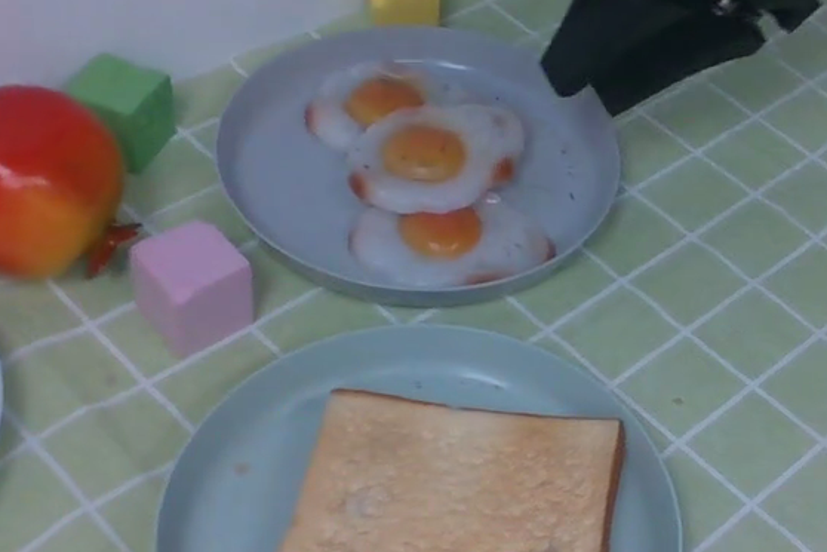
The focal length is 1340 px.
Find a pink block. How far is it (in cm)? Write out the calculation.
Location: (191, 278)
Edges: (166, 231), (220, 339)
Apparent size = √((220 − 166)² + (339 − 231)²) = 121 px
Real size ≈ 4.8 cm
Depth = focal length × real size ÷ apparent size = 1340 × 4.8 ÷ 121 = 53.2 cm
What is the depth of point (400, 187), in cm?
60.9
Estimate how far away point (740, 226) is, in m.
0.638
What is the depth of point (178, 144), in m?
0.628
